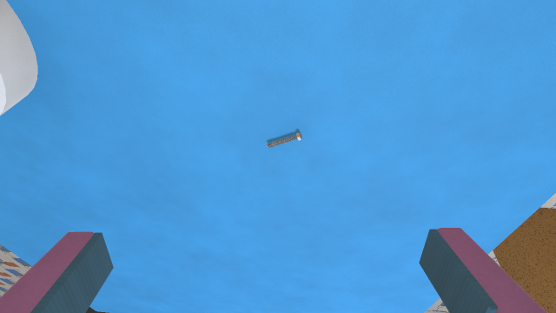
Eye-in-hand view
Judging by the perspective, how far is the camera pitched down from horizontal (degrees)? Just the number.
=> 45
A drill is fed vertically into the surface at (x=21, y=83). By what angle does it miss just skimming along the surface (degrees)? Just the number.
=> 0
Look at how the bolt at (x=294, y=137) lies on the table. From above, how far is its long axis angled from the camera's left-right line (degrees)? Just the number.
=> 26
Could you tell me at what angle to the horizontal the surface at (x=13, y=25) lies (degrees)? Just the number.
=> 90
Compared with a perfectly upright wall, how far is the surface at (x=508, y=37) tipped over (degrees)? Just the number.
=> 90
